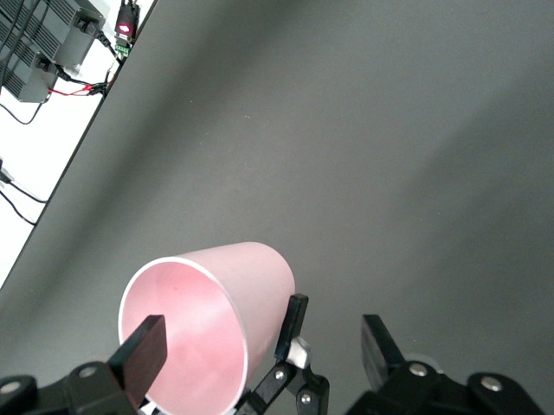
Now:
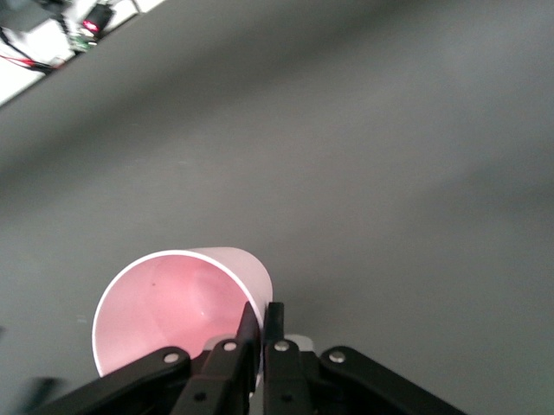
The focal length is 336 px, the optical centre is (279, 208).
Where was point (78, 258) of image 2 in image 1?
[186, 248]
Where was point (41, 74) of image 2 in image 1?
[101, 96]
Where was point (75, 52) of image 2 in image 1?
[119, 61]
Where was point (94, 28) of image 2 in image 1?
[127, 29]
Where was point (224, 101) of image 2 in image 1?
[263, 37]
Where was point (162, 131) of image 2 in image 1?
[217, 95]
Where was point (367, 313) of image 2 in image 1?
[496, 193]
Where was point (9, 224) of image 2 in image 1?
[122, 240]
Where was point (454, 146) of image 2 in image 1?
out of view
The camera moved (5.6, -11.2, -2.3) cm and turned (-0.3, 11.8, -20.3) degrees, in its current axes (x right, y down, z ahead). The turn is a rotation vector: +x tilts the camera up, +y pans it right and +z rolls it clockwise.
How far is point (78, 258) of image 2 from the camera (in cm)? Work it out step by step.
Same point in image 1: (186, 248)
Lens distortion: small
Corrected for the turn = (186, 248) rotated by (0.3, -11.8, 20.3) degrees = (98, 199)
Parallax in y = 199 − 258 = -59 px
Pixels from centre = 199 − 208 = -9 px
Depth = (focal length × move down − pixels from centre × move ahead) ÷ parallax = (336 × (-11.2) − (-9) × (-2.3)) ÷ (-59) = (-3763.2 − 20.7) ÷ (-59) = -3783.9 ÷ (-59) = 64.1 cm
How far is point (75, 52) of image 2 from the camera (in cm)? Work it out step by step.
Same point in image 1: (119, 61)
Lens distortion: small
Corrected for the turn = (119, 61) rotated by (0.3, -11.8, 20.3) degrees = (97, -23)
Parallax in y = -23 − 52 = -75 px
Pixels from centre = -23 − 208 = -231 px
Depth = (focal length × move down − pixels from centre × move ahead) ÷ parallax = (336 × (-11.2) − (-231) × (-2.3)) ÷ (-75) = (-3763.2 − 531.3) ÷ (-75) = -4294.5 ÷ (-75) = 57.3 cm
